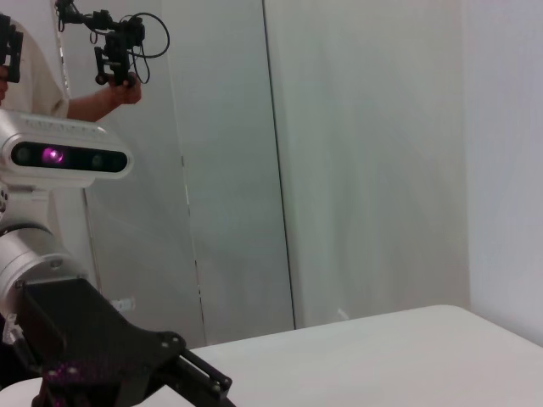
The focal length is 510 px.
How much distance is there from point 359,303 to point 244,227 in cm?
67.6

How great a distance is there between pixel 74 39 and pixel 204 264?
90.0 cm

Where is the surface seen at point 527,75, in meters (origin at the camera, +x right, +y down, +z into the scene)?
(0.274, -0.143, 0.569)

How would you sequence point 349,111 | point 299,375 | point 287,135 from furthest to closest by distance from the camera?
1. point 287,135
2. point 349,111
3. point 299,375

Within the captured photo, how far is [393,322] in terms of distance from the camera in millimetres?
714

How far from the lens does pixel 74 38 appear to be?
1.713m

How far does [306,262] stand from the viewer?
1754 mm

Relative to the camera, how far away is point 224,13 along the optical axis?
1848 millimetres

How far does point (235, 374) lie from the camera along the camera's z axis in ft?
1.944

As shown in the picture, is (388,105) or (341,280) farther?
(341,280)

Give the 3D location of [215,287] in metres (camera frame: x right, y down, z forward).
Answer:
(-0.233, 0.313, 1.957)

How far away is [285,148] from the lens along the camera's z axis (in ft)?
5.914

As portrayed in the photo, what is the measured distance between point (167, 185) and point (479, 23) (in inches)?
55.87

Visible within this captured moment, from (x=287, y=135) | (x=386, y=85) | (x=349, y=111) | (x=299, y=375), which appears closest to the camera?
(x=299, y=375)

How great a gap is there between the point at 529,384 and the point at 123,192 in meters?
1.583

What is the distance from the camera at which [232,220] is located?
1.930 meters

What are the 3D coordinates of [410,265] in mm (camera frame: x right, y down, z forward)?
(284, 130, 1102)

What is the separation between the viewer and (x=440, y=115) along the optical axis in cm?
93.3

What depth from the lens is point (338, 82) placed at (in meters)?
1.330

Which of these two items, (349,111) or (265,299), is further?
(265,299)

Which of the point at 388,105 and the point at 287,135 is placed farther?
the point at 287,135

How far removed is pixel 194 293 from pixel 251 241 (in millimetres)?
293

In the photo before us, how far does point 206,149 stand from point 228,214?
0.841ft
